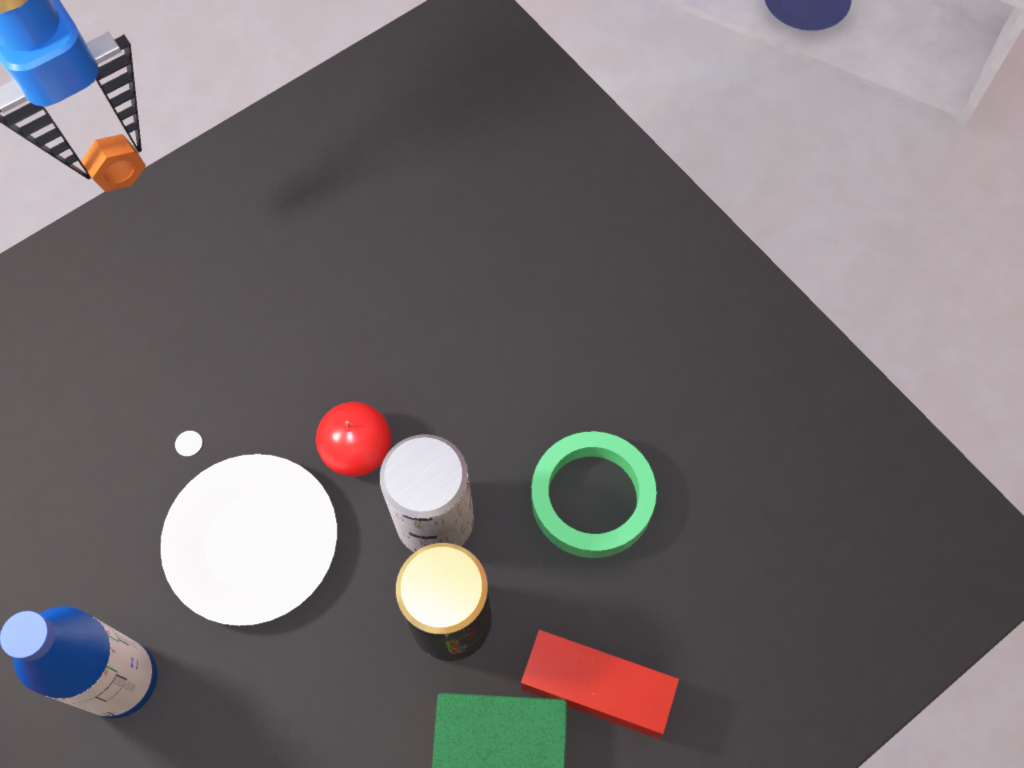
How far is the surface at [335, 459] from me, looking through this camera (meters)? Answer in JSON. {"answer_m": 0.923}
How far off is the can at [427, 492] from whoever took this picture (meters)? Answer in JSON. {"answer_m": 0.830}
Let me know the depth of the surface at [92, 600]. [meters] Answer in JSON. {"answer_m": 0.924}
Is the nut at [113, 162] set back farther from the camera than the surface at [71, 220]? Answer in JSON. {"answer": false}
What's the range from the camera to the plate at [248, 539] (meters)? Answer in JSON. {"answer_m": 0.939}
